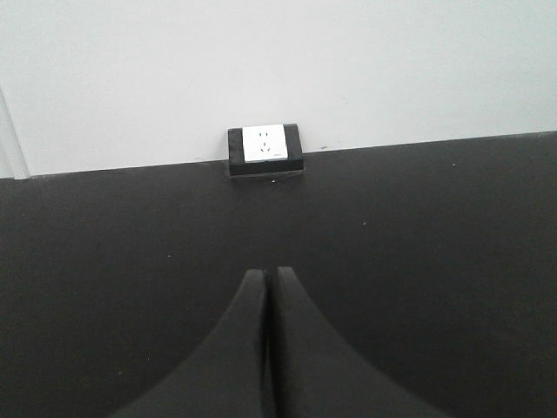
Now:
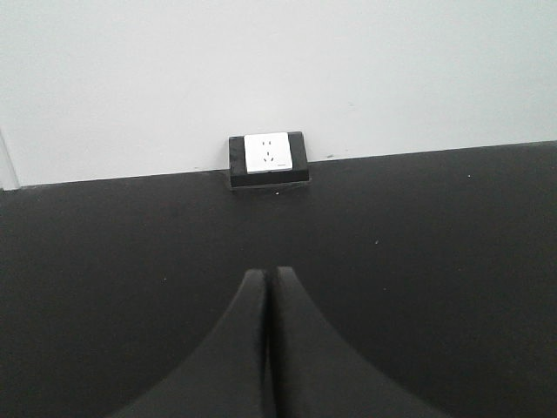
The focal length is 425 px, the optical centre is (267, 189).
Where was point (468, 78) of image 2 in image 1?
[455, 73]
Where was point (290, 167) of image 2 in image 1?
[285, 157]
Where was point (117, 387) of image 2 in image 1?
[125, 349]
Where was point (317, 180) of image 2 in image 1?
[311, 170]
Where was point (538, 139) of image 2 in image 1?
[523, 131]
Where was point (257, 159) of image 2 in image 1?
[254, 150]
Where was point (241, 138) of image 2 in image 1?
[239, 129]
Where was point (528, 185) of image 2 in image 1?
[510, 173]
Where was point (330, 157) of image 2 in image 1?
[323, 148]
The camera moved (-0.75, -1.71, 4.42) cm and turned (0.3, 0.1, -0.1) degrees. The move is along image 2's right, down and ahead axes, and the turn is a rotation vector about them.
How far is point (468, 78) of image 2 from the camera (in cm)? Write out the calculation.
Same point in image 1: (455, 73)
Lens distortion: small
With the camera's turn undone = (455, 73) rotated by (-0.3, -0.1, 0.1) degrees = (454, 76)
Shift in x = 454 − 468 = -14 px
Pixels from centre = 454 − 267 = 187 px
Depth = (focal length × move right − pixels from centre × move ahead) ÷ shift = (425 × (-0.75) − 187 × 4.42) ÷ (-14) = (-318.75 − 826.54) ÷ (-14) = -1145.29 ÷ (-14) = 81.8 cm
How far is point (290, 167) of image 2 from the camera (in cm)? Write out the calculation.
Same point in image 1: (285, 157)
Lens distortion: small
With the camera's turn undone = (285, 157) rotated by (-0.3, -0.1, 0.1) degrees = (284, 159)
Shift in y = 159 − 167 = -8 px, too small to triangulate
Estimated depth ≈ 78.0 cm
